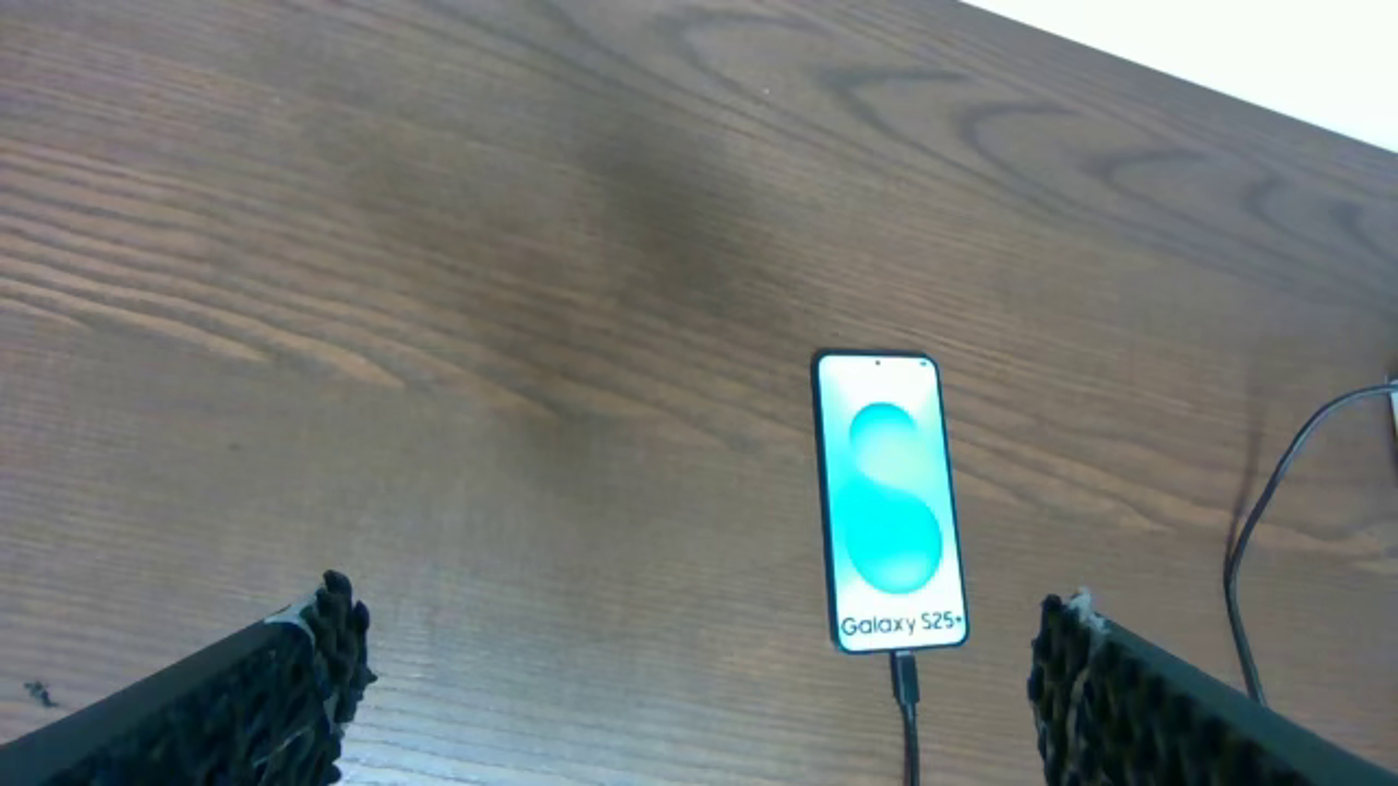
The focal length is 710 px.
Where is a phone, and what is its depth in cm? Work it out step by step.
Location: (896, 581)
Endpoints: (880, 352), (901, 649)
Size in the image = √((901 − 880)² + (649 − 352)²) = 298 px
Physical size ≈ 15.8 cm
Distance from the camera = focal length × physical size / size in the image = 710 × 15.8 / 298 = 37.6 cm
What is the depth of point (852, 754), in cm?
34.7
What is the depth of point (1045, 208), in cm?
47.3
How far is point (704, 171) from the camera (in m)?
0.411
